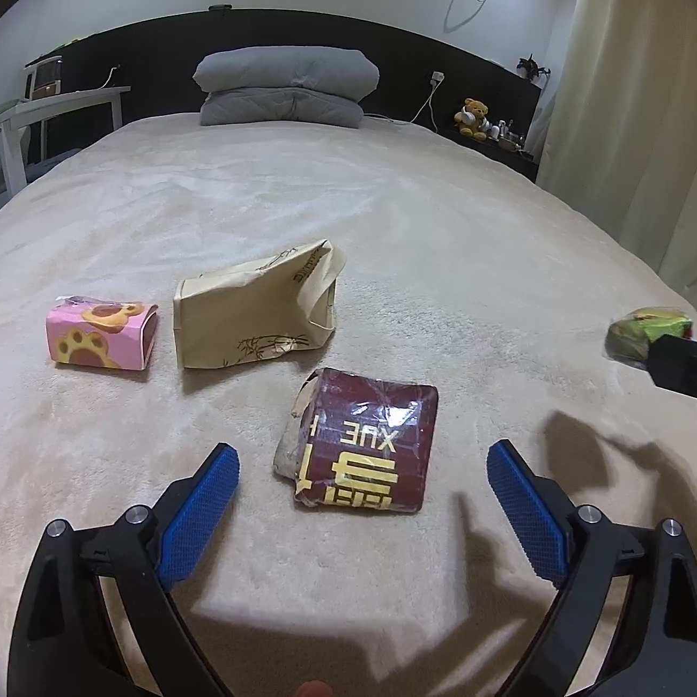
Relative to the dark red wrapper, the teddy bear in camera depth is farther.
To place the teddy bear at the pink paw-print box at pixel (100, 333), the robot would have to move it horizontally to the left in the image.
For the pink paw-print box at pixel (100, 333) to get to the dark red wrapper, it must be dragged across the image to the right.
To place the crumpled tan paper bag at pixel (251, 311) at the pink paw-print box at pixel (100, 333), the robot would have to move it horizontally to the left in the image.
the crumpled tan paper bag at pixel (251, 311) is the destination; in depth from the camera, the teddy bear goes closer
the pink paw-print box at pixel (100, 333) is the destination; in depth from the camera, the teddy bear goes closer
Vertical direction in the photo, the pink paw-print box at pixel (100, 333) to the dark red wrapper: down.
